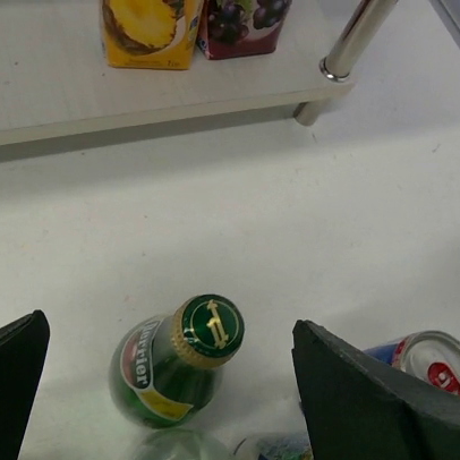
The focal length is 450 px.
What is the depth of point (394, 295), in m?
0.411
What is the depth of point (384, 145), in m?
0.476
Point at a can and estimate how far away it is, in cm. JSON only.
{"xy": [431, 356], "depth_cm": 24.4}
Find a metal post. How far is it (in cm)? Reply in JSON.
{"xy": [360, 25], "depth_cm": 35.7}
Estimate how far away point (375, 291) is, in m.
0.409
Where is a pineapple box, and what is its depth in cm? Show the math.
Location: (146, 33)
Opposite edges: (102, 35), (196, 35)
Size in pixels = 196 - 102 = 94 px
Physical size ~ 7.2 cm
Depth = focal length * physical size / size in pixels = 450 * 7.2 / 94 = 34.5 cm
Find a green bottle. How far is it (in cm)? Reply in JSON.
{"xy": [169, 359], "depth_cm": 19.1}
